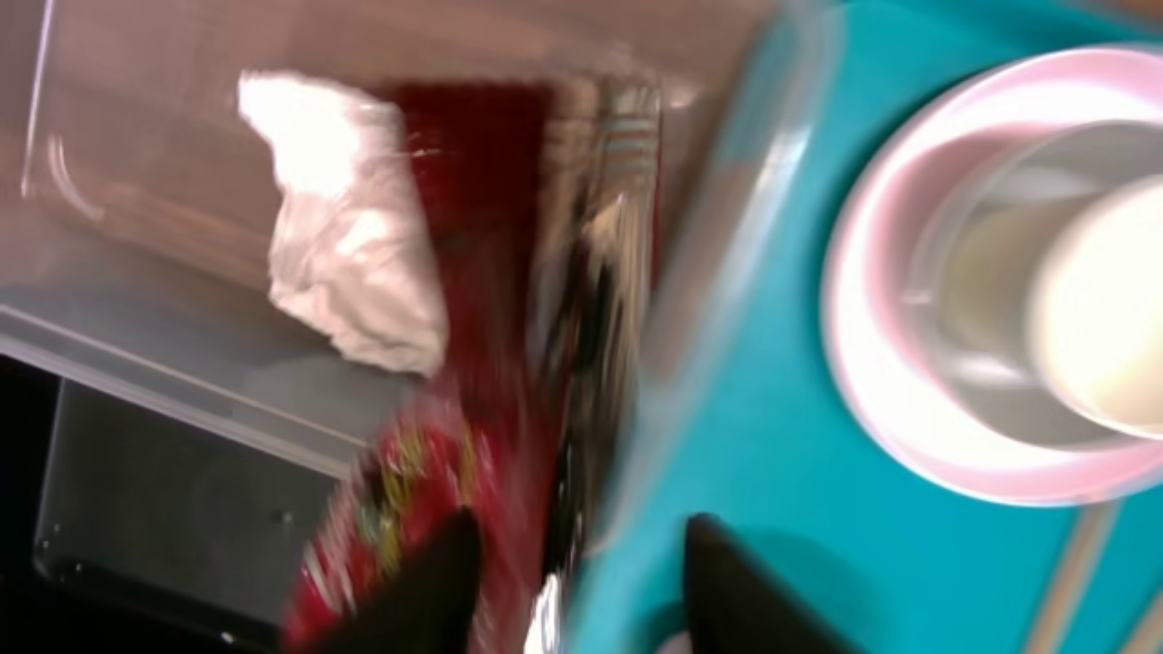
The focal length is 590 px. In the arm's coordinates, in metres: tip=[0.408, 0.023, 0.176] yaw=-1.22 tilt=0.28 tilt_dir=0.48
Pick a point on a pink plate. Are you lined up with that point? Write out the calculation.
Pink plate: at (1076, 88)
Spot straight below the gripper: (597, 329)
Offset right in the picture ~ 0.188 m
Offset up in the picture ~ 0.103 m
Picture right, in the arm's axes = (cos(yaw), sin(yaw)) = (cos(-1.22), sin(-1.22)) = (0.344, -0.939)
Picture up, in the arm's axes = (-sin(yaw), cos(yaw)) = (0.939, 0.344)
Move = offset right * picture right + offset up * picture up = 0.188 * (0.344, -0.939) + 0.103 * (0.939, 0.344) = (0.161, -0.141) m
Goal = tip + move = (0.408, 0.023) + (0.161, -0.141) = (0.569, -0.118) m
Length of the move = sqrt(0.161**2 + (-0.141)**2) = 0.214 m
Lined up (within 0.02 m)? 0.214 >= 0.02, so no
